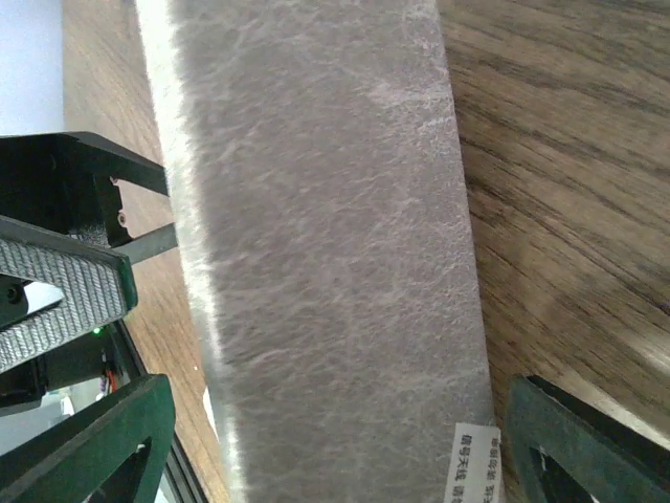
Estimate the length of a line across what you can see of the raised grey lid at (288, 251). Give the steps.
True size ≈ 5.9 cm
Edges: (184, 268), (469, 222)
Apparent size = √((469 - 184)² + (268 - 222)²) = 289 px
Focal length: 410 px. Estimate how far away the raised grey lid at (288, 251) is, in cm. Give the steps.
Depth = focal length · true size / apparent size = 410 · 5.9 / 289 = 8.4 cm
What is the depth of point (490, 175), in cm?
11.4
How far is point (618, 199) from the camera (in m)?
0.09
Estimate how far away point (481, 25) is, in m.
0.11
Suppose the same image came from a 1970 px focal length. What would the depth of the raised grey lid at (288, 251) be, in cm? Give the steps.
Depth = focal length · true size / apparent size = 1970 · 5.9 / 289 = 40.2 cm
